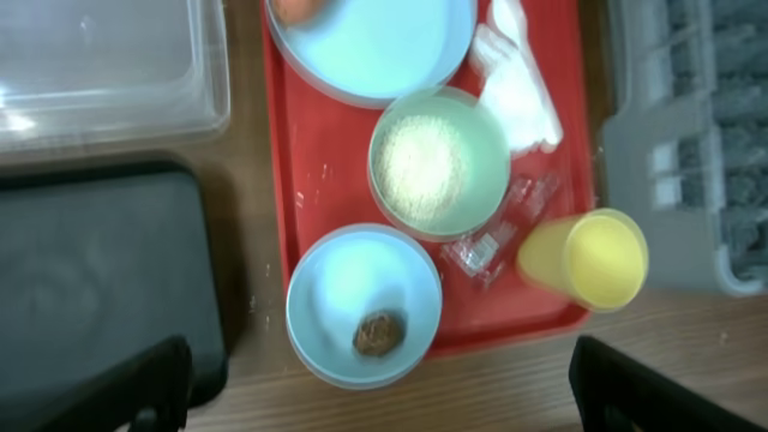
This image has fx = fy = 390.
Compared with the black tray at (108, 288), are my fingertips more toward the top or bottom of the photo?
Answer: The fingertips are closer to the bottom edge than the black tray at (108, 288).
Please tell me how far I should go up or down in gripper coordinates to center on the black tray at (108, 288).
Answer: For the arm to point straight at the black tray at (108, 288), its up/down shift in the gripper frame is 10.8 cm down.
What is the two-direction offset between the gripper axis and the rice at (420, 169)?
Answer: The in-plane displacement from the gripper axis to the rice at (420, 169) amounts to 3.2 cm right and 4.0 cm down.
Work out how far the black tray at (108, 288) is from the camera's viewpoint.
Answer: As far as I can tell, the black tray at (108, 288) is 29.6 cm from the camera.
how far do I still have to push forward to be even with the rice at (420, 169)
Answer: Counting only the direction the gripper points, the rice at (420, 169) is ahead of the jaw tips by 25.2 cm.
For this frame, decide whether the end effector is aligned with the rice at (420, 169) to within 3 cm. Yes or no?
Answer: no
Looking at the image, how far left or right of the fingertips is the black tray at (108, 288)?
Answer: I need to move sideways to line up with the black tray at (108, 288), and the move is 21.2 cm left.
